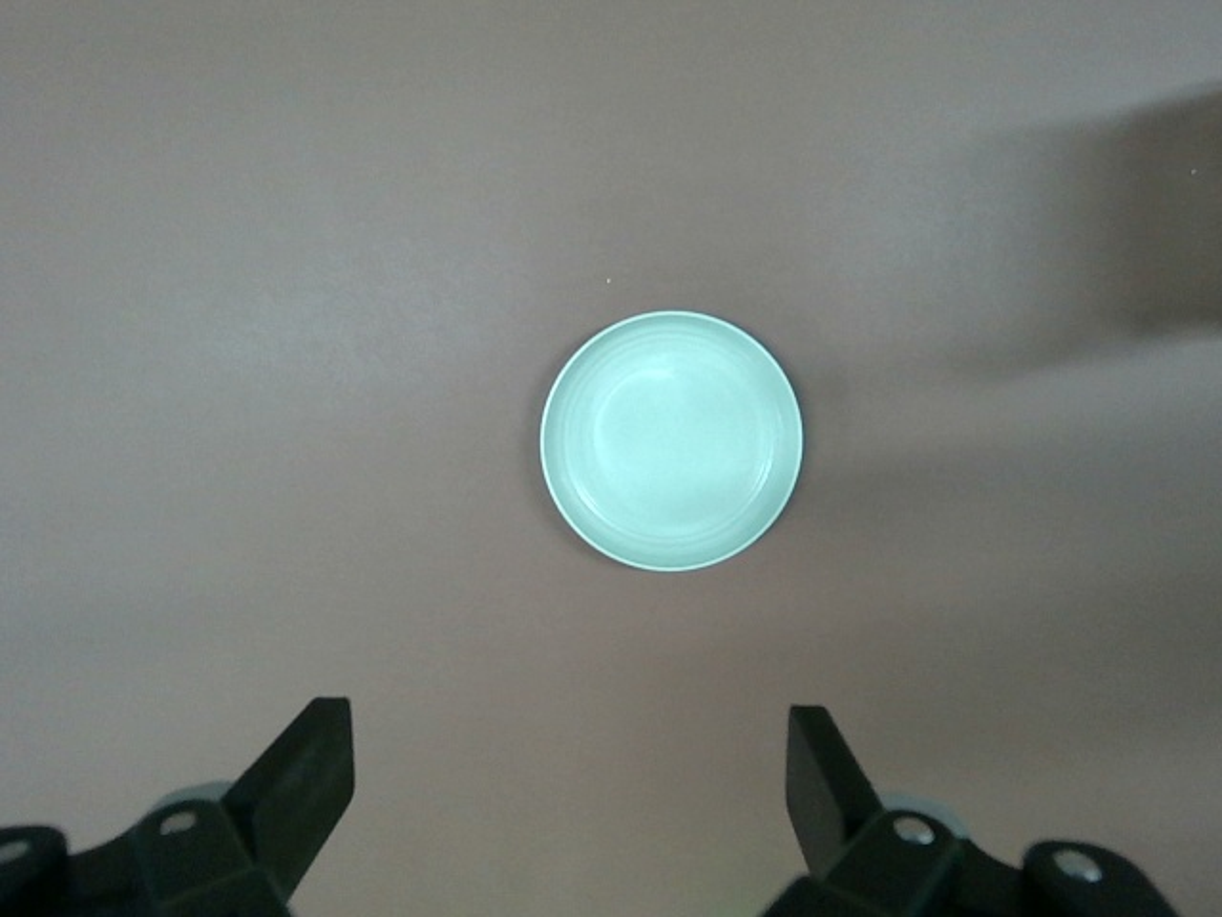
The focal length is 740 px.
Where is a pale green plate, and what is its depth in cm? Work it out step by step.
Location: (673, 421)
Edge pixels: (541, 441), (802, 441)
Span in the image = 802 - 541 = 261 px
Actual span ≈ 18.4 cm
Distance = focal length * actual span / span in the image = 740 * 18.4 / 261 = 52.2 cm
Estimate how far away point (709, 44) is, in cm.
49.3
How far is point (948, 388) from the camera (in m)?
0.520
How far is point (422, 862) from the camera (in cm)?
59.7
